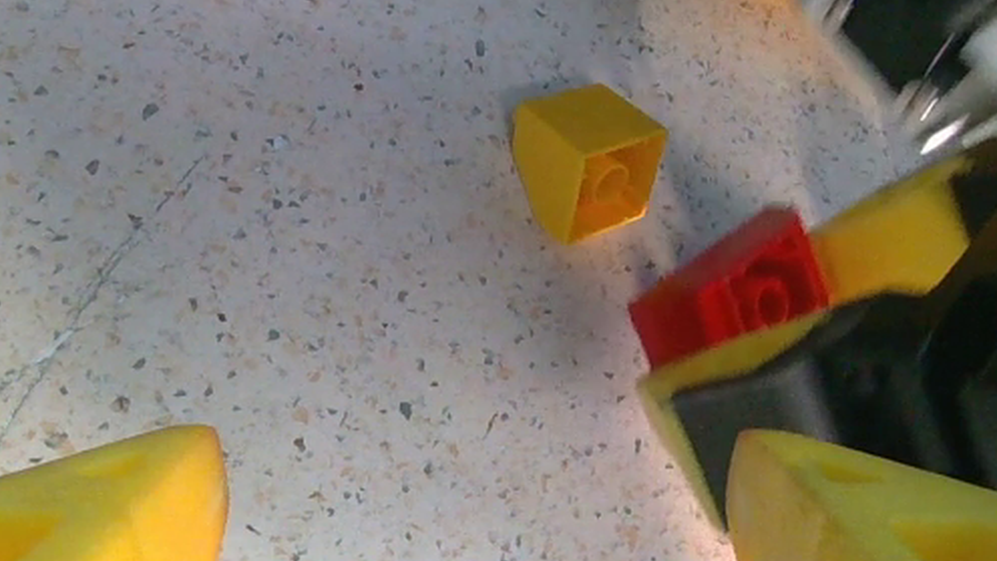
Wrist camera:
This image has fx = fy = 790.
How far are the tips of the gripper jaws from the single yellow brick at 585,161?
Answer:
The single yellow brick at 585,161 is 0.129 metres away.
